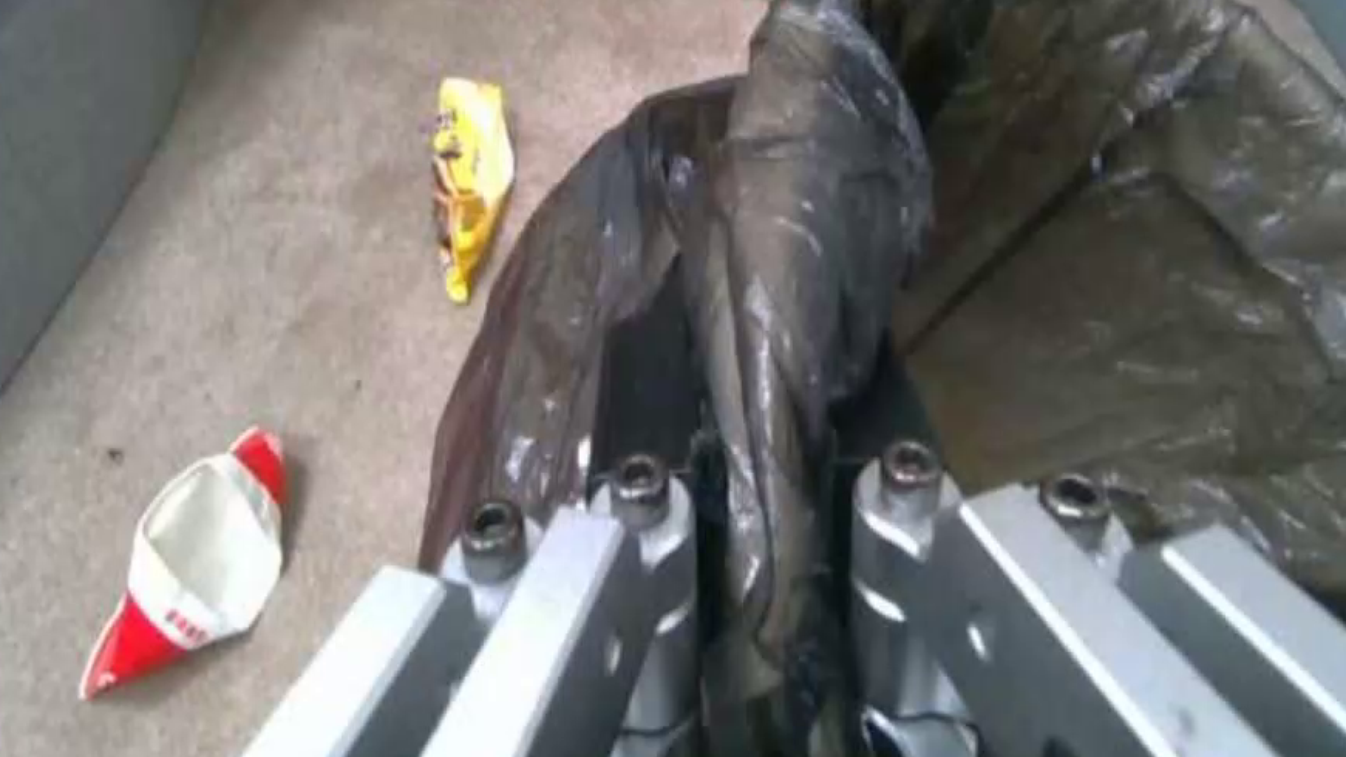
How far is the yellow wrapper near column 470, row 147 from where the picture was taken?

Around 803 millimetres.

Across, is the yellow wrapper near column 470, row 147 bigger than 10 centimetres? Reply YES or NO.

NO.

